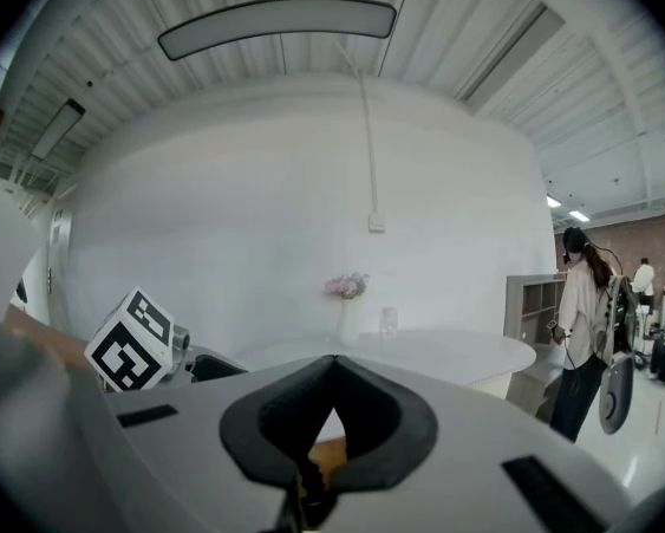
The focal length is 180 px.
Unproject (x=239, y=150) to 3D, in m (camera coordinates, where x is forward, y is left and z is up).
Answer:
(0.922, 0.575, 0.711)

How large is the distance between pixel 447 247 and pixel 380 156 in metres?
0.675

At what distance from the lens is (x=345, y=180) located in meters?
0.939

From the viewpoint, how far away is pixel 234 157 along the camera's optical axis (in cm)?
91.8

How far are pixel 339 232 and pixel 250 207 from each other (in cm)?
50.1

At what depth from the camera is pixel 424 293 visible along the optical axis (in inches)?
36.29

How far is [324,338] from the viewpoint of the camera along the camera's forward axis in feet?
2.733

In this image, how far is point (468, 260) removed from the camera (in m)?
0.948

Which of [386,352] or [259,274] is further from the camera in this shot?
[259,274]

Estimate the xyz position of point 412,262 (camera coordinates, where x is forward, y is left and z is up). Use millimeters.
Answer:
(929, -442, 21)

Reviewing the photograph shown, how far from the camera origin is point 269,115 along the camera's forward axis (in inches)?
37.26

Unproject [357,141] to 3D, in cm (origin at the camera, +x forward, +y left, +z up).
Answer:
(95.8, -14.6, 76.6)

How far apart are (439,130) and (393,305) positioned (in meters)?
1.298

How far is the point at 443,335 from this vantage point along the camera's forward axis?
79.6 cm

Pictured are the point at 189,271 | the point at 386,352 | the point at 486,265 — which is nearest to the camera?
the point at 386,352

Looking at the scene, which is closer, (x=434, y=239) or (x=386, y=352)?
(x=386, y=352)

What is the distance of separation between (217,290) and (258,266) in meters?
0.266

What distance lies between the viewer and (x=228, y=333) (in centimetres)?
85.7

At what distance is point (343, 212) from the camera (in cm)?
92.7

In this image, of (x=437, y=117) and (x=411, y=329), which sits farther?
(x=437, y=117)

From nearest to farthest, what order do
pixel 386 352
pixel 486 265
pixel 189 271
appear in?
pixel 386 352
pixel 189 271
pixel 486 265

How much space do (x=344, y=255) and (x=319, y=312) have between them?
317 millimetres

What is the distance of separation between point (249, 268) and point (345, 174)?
0.732m
